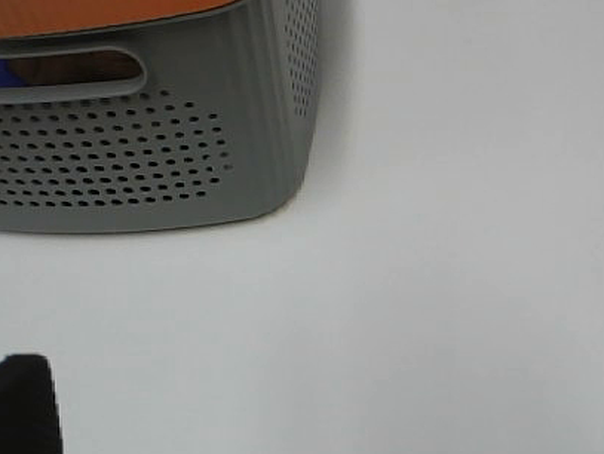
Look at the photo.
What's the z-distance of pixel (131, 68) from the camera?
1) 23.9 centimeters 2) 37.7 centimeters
2
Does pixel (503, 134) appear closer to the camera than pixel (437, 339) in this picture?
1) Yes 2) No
2
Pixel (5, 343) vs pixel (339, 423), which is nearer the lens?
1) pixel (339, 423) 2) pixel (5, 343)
1
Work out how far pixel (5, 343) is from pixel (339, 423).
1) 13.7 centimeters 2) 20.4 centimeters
2
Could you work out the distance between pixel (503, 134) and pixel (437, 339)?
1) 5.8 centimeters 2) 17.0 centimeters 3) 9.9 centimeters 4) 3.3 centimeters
2
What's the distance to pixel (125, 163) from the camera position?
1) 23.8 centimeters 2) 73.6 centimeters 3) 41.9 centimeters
3
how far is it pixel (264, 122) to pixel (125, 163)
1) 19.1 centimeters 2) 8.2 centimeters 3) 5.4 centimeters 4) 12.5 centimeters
2
